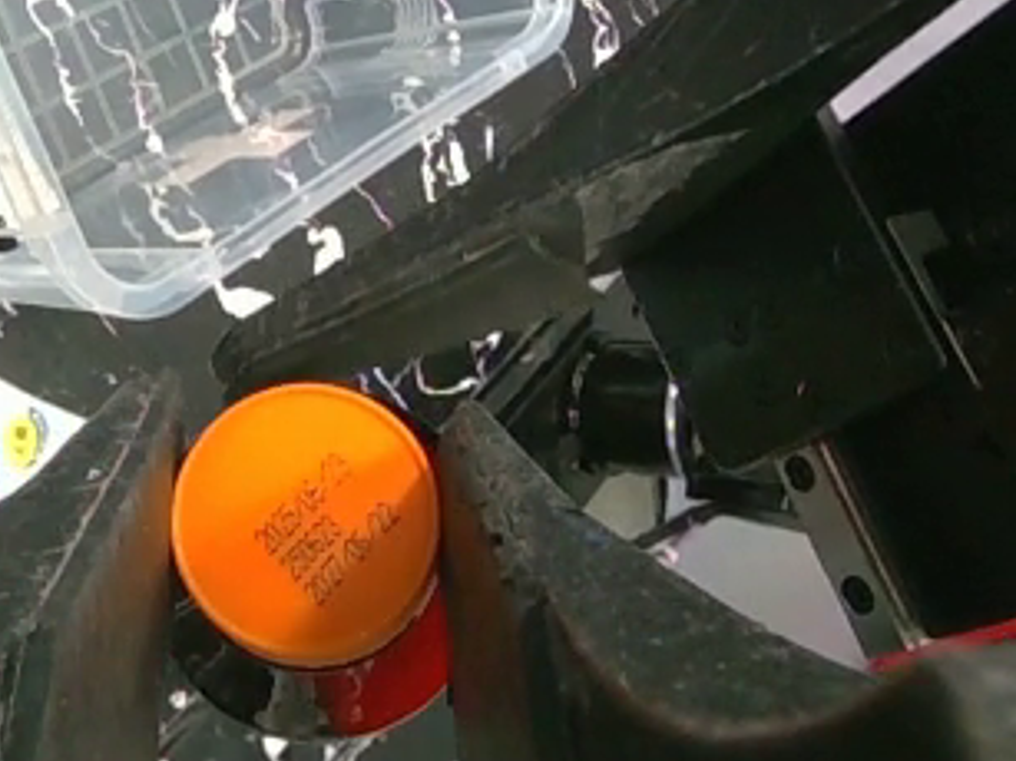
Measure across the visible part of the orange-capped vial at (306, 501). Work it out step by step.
Actual span ≈ 2.9 cm
Opposite edges: (306, 385), (306, 670)
Span in pixels = 670 - 385 = 285 px
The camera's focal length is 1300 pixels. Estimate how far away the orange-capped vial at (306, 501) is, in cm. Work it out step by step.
Distance from the camera = focal length × actual span / span in pixels = 1300 × 2.9 / 285 = 13.2 cm
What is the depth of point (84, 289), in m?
0.294
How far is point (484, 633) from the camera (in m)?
0.104
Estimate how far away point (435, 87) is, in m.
0.401
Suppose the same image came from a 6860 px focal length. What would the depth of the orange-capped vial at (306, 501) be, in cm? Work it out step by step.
Distance from the camera = focal length × actual span / span in pixels = 6860 × 2.9 / 285 = 69.8 cm
